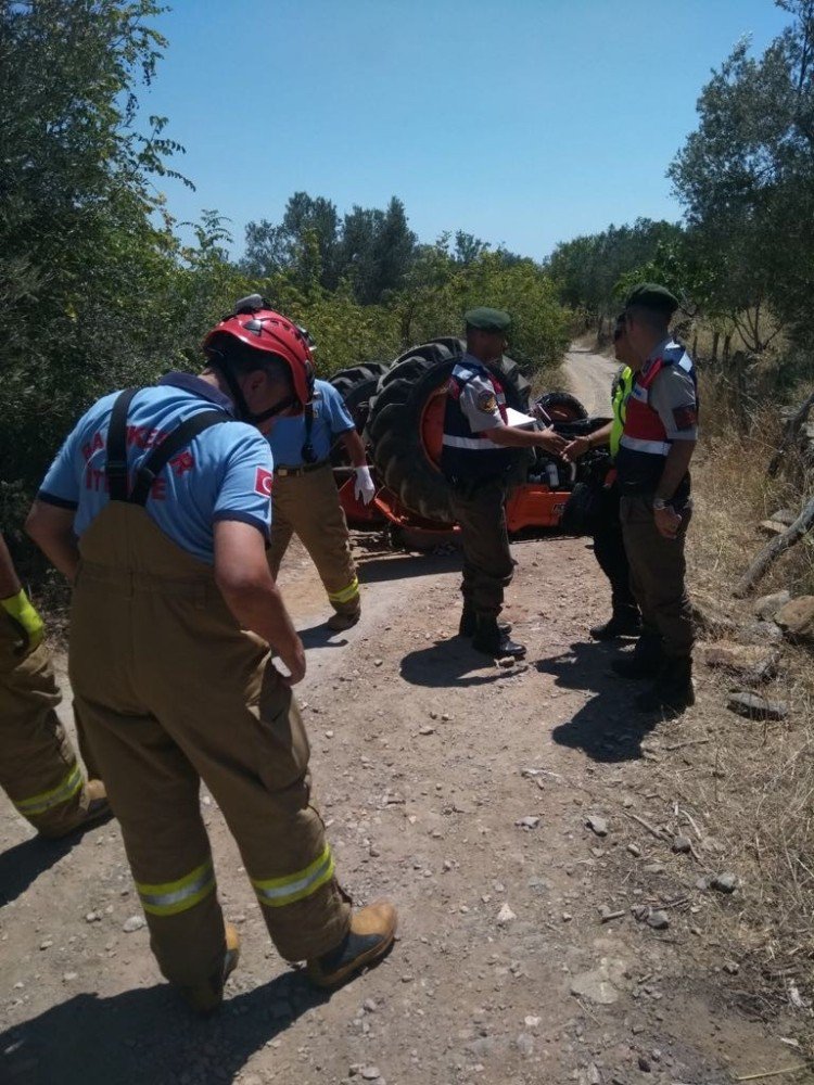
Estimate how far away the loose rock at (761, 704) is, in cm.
393.8
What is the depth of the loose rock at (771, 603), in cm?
503.1
